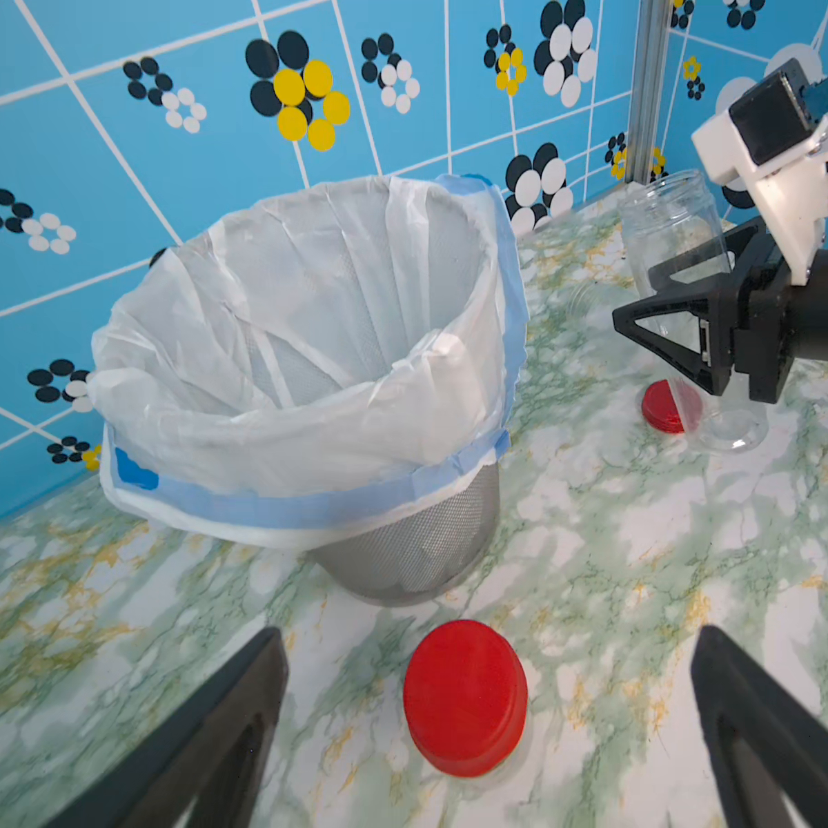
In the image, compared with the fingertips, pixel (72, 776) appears lower.
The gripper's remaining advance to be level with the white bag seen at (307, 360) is 334mm.
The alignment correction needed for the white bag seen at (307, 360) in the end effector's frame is 159mm left and 84mm down.
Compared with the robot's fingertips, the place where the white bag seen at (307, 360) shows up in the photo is higher.
